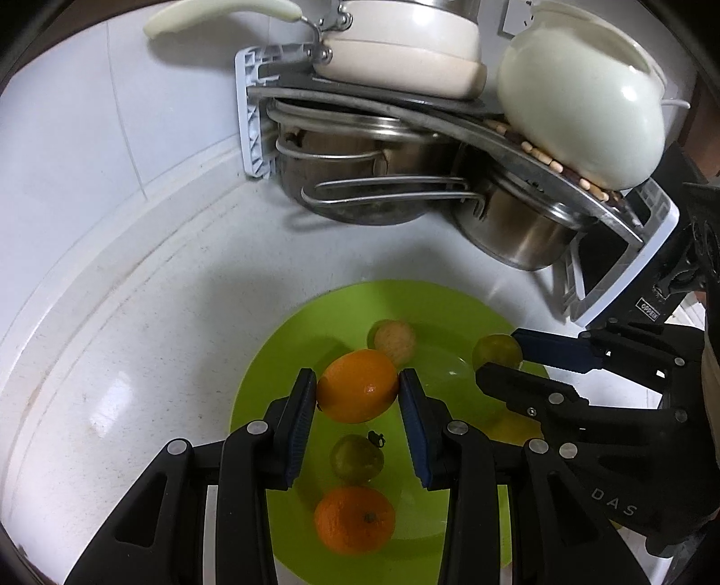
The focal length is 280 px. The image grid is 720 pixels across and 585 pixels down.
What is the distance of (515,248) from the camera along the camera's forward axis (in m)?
0.242

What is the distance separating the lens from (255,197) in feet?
0.927

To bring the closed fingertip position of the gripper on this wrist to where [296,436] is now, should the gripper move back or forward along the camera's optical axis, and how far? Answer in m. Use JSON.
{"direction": "back", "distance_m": 0.051}

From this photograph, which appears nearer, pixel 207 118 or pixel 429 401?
pixel 429 401

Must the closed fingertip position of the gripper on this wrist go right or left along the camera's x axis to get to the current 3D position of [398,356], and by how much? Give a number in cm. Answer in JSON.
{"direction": "right", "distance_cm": 2.5}

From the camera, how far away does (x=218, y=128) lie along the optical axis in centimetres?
22.9

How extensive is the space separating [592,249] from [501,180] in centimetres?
19.2

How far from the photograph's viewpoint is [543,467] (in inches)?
2.11

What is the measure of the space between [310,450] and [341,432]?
0.022 metres

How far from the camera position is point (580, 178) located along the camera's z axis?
0.136 meters

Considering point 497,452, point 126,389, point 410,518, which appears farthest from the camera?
point 126,389

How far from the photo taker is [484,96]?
0.195m

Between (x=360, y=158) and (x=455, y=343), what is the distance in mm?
154

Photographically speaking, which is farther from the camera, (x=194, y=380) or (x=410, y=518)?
(x=194, y=380)

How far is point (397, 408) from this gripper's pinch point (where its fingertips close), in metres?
0.053

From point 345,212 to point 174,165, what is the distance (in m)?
0.188

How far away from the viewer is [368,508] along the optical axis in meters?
0.102

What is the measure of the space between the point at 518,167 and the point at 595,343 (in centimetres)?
12.4

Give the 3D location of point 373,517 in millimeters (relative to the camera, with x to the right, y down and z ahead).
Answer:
(7, 95, 99)

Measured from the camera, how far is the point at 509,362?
132mm

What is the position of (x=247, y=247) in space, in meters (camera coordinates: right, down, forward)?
(-0.100, -0.054, 0.237)

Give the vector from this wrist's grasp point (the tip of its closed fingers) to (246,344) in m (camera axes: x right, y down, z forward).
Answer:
(-0.078, -0.008, 0.054)

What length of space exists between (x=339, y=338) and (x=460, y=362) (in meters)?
0.088

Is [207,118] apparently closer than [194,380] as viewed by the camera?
No

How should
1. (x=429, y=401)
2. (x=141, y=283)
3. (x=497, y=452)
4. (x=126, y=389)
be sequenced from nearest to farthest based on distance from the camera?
(x=497, y=452), (x=429, y=401), (x=126, y=389), (x=141, y=283)

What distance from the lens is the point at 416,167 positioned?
0.213 metres

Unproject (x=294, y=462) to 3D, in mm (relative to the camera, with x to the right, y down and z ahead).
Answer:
(-19, 47, 72)
